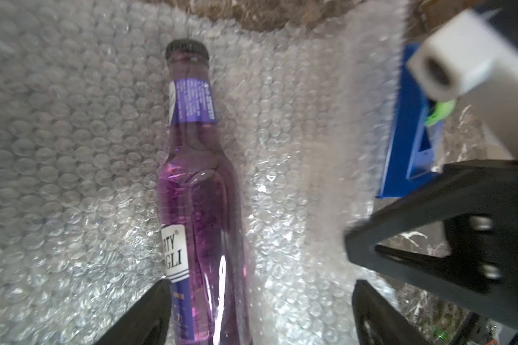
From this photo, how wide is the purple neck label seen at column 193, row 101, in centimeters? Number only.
2.4
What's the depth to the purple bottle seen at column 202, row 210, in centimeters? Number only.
13.0
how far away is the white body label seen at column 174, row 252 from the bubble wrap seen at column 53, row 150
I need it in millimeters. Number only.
98
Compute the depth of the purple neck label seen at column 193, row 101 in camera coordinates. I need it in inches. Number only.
5.5
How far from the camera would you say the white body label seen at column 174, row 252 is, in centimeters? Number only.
12.6
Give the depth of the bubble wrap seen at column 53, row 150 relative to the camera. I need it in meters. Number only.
0.136
